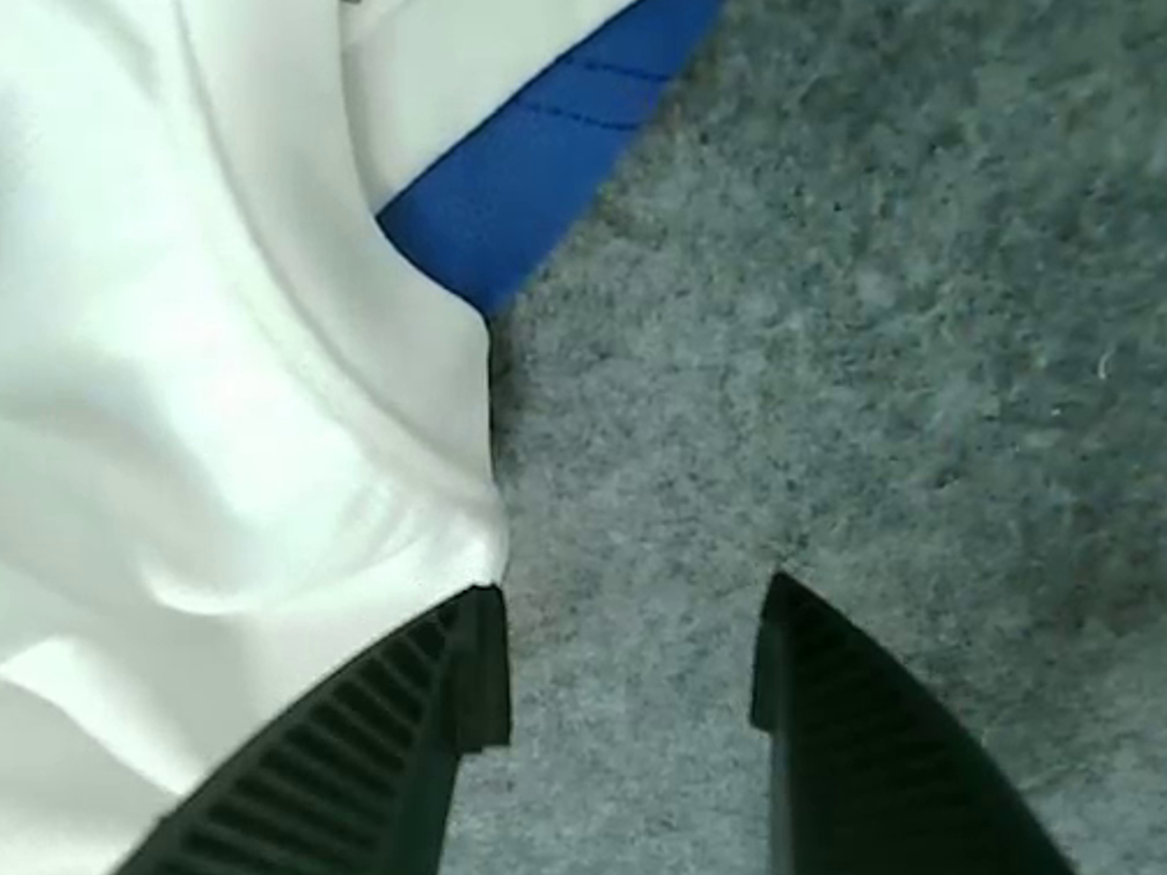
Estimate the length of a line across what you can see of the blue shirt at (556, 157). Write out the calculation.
Actual size ≈ 4.7 cm
Endpoints: (425, 272), (710, 25)
Apparent size = sqrt((710 - 425)^2 + (272 - 25)^2) = 377 px
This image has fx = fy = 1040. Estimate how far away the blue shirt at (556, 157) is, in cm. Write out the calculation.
Depth = focal length * actual size / apparent size = 1040 * 4.7 / 377 = 13.0 cm
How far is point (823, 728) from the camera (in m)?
0.102
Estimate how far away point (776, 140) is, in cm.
14.8
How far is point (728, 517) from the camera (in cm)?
18.3
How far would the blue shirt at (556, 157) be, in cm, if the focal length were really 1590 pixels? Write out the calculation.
Depth = focal length * actual size / apparent size = 1590 * 4.7 / 377 = 19.8 cm
